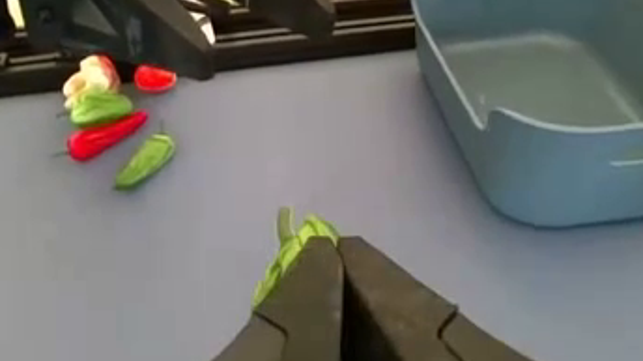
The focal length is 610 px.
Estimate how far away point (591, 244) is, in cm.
31.9
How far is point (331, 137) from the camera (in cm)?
39.9
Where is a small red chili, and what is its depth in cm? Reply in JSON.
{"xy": [146, 83], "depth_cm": 44.1}
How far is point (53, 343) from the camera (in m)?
0.283
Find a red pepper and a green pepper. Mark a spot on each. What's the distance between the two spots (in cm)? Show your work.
Red pepper: at (88, 141), depth ≈ 38.5 cm
Green pepper: at (156, 152), depth ≈ 37.6 cm
Difference across the image ≈ 4.5 cm
Depth difference = 38.5 - 37.6 = 0.9 cm
Total distance = sqrt(difference across the image^2 + depth difference^2) = sqrt(4.5^2 + 0.9^2) = 4.6 cm
